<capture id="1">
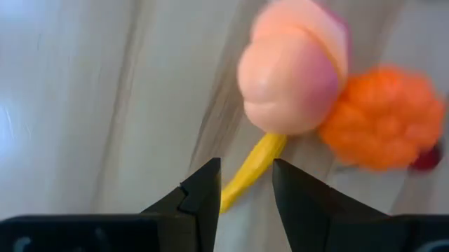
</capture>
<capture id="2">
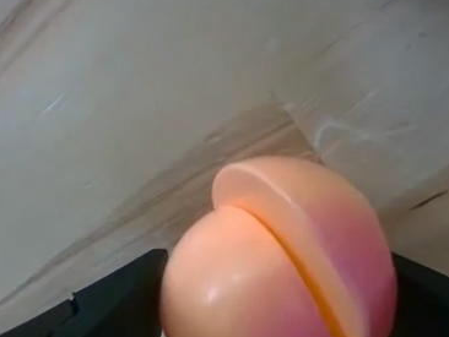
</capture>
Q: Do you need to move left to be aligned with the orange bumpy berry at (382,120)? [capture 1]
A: no
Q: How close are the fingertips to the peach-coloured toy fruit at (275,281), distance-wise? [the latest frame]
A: 31 mm.
